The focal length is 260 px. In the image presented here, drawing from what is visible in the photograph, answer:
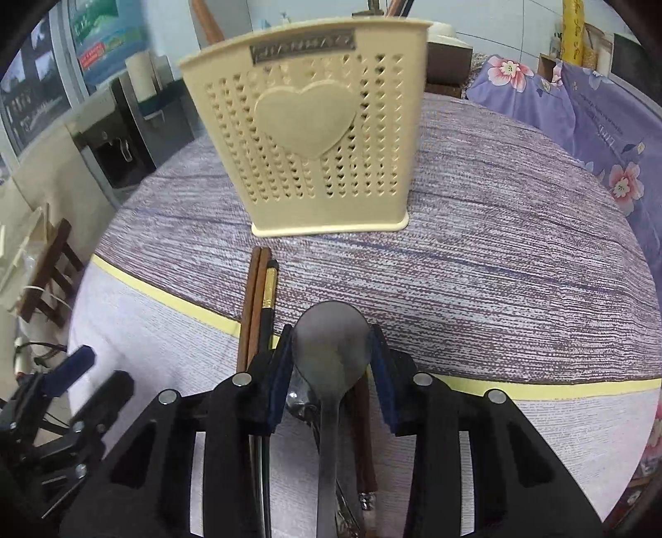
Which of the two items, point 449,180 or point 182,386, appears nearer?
point 182,386

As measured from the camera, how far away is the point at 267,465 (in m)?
0.108

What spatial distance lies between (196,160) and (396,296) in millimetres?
351

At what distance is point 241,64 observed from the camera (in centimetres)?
9.5

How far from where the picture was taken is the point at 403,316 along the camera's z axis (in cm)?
15.6

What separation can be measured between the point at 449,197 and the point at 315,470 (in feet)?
0.792

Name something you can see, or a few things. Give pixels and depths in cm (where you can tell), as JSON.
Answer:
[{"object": "cream utensil holder", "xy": [315, 137], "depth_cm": 13.5}, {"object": "metal spoon", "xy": [331, 339], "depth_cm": 10.8}, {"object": "floral cloth", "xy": [579, 107]}]

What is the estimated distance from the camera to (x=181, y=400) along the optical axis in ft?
0.209

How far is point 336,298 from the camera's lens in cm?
16.9

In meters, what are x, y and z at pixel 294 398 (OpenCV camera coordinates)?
(-0.019, 0.068, 0.119)

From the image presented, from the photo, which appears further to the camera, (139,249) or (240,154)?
(139,249)

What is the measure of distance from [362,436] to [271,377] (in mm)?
71

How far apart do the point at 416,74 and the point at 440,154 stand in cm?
18.7

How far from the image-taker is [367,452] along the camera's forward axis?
10.6 centimetres

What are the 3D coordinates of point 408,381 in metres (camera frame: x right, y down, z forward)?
(0.026, 0.039, 0.077)

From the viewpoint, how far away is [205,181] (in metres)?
0.287

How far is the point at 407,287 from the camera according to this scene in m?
0.167
